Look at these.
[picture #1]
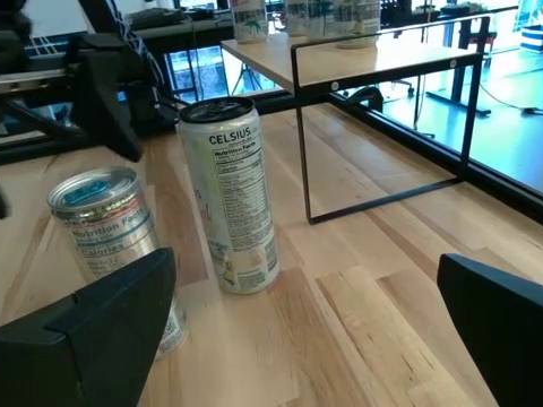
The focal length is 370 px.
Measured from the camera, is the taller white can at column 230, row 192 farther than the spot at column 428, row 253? no
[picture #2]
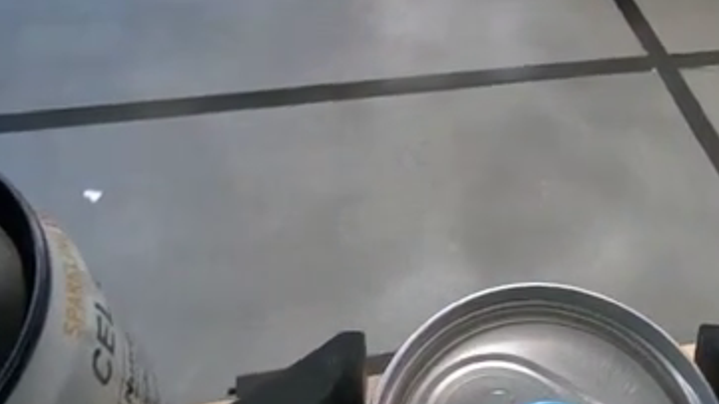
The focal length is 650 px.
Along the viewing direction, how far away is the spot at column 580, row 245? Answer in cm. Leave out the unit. 153
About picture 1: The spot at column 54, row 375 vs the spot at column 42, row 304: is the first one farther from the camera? no
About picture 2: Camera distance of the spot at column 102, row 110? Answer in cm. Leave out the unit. 189
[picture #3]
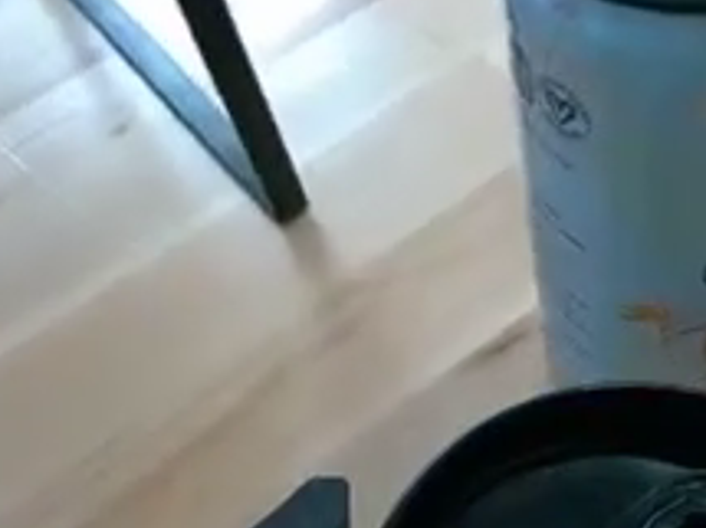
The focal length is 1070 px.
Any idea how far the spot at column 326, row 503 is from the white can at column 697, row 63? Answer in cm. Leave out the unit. 8
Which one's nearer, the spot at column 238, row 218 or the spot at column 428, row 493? spot at column 428, row 493
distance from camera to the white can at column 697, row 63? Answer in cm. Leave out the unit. 14
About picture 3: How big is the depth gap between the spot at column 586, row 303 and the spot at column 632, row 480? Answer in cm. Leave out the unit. 10
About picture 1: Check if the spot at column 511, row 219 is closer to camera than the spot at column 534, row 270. no
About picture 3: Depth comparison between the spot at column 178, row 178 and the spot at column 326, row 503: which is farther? spot at column 178, row 178
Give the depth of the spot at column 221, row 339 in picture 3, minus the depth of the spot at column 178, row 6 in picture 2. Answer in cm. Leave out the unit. -189
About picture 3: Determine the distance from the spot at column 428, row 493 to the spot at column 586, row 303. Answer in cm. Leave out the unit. 11
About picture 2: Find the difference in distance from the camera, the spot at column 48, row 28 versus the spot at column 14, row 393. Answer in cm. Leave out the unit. 206
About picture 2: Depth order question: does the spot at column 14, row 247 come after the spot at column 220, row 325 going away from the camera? no
